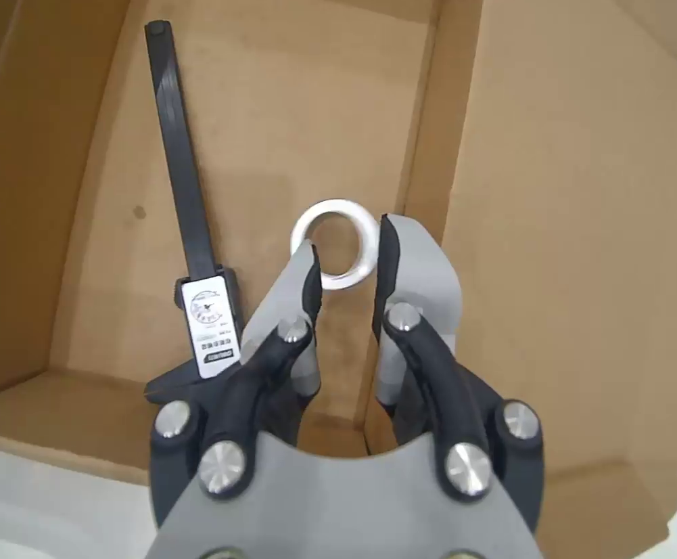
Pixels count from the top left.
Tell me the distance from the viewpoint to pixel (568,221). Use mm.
164

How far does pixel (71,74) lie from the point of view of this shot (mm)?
165

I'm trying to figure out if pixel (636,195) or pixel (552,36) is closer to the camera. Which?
pixel (552,36)

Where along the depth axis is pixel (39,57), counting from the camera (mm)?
145

